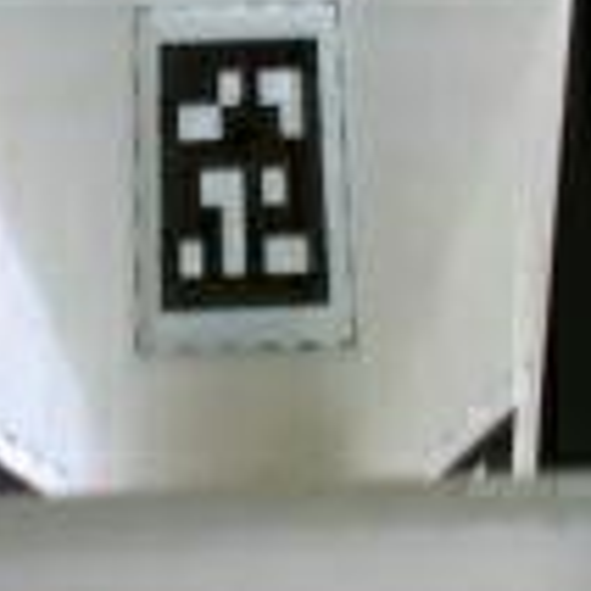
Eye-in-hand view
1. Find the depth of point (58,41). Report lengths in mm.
Looks like 109mm.
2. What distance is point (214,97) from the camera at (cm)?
It's about 11.2cm away.
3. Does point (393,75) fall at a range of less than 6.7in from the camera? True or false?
True
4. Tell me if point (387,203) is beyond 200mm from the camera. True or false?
False
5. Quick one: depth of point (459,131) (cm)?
The camera is 11.8cm from point (459,131).
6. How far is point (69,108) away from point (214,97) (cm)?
Roughly 1.8cm.
